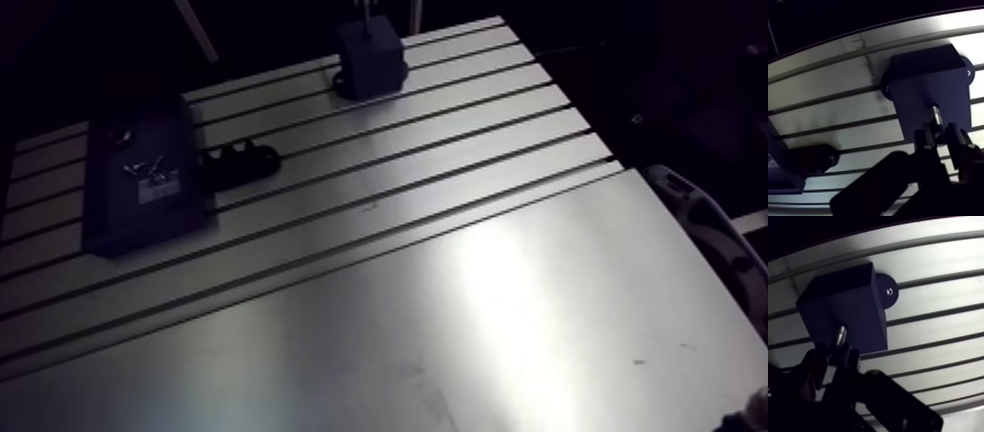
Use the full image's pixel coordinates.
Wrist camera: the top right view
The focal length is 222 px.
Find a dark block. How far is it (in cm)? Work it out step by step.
Position in the image: (929, 80)
Endpoints: (891, 101), (969, 85)
Size in the image = √((969 - 891)² + (101 - 85)²) = 80 px
Actual size ≈ 7.6 cm
Distance from the camera = focal length × actual size / size in the image = 222 × 7.6 / 80 = 21.1 cm
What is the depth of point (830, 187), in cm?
40.8
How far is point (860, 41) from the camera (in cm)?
24.6
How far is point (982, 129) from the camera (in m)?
0.32
